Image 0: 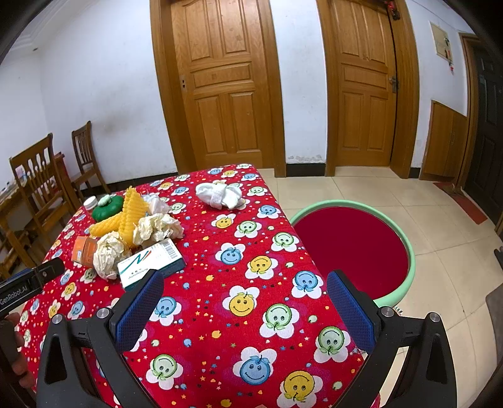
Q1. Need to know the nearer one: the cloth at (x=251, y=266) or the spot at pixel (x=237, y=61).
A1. cloth at (x=251, y=266)

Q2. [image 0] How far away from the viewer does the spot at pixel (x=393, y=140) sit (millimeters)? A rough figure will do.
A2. 1513

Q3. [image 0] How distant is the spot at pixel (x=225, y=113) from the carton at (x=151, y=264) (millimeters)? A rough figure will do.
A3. 1659

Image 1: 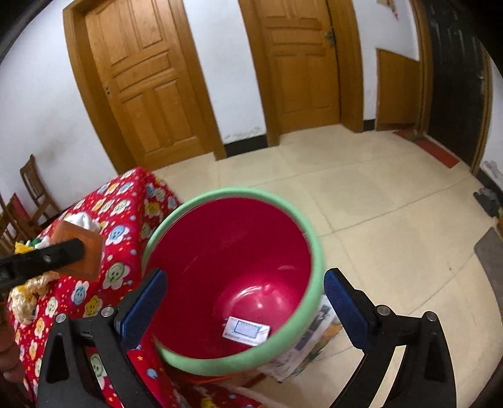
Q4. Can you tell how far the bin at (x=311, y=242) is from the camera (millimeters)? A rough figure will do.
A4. 195

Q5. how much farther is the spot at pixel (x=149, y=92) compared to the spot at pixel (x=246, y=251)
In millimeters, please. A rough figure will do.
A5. 857

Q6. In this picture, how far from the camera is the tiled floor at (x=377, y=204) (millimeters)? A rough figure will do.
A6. 888

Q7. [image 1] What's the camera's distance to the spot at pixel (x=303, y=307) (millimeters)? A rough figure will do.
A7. 143

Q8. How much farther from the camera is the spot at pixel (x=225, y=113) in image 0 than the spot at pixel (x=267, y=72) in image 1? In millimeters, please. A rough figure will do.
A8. 437

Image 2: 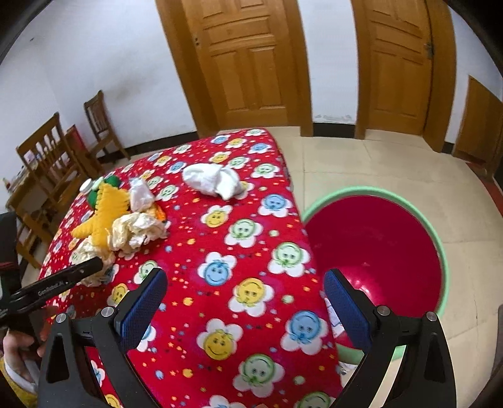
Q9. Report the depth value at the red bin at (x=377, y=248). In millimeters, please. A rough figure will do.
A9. 305

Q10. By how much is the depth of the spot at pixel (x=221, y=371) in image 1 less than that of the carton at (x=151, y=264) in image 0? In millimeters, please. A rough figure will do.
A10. 103

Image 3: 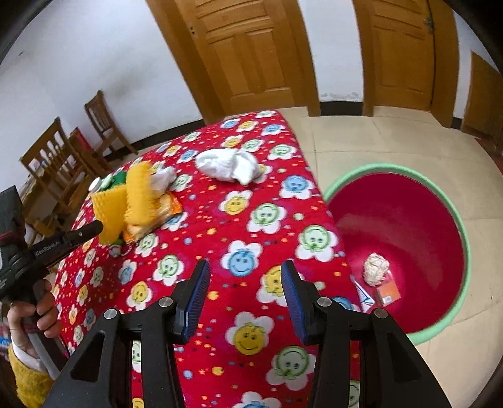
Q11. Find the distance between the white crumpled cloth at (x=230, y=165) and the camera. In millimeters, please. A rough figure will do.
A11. 226

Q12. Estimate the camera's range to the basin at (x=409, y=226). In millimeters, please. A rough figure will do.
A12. 259

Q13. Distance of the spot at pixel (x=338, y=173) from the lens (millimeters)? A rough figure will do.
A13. 941

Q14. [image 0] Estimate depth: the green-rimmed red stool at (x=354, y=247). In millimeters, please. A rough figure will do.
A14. 387

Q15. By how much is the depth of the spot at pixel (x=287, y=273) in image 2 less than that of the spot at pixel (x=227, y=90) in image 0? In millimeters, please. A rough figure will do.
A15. 1263

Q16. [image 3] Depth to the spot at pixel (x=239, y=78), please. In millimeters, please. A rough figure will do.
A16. 1346

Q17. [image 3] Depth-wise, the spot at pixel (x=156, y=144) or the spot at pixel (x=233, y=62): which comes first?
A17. spot at pixel (x=233, y=62)

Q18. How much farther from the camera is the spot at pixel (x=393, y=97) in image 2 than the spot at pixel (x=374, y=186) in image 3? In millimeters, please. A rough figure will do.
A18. 826

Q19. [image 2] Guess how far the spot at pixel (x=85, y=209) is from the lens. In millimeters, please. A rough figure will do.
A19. 346

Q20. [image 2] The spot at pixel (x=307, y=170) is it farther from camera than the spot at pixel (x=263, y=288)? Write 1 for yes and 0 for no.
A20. 1

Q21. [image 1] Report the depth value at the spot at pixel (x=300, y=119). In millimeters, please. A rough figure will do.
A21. 1636

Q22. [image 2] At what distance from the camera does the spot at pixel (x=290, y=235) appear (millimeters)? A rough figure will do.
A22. 199

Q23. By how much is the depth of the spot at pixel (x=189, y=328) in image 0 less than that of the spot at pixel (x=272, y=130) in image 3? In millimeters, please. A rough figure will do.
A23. 140

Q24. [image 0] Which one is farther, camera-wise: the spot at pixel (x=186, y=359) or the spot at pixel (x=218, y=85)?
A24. spot at pixel (x=218, y=85)

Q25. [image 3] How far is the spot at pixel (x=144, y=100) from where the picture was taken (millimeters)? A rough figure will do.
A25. 1406

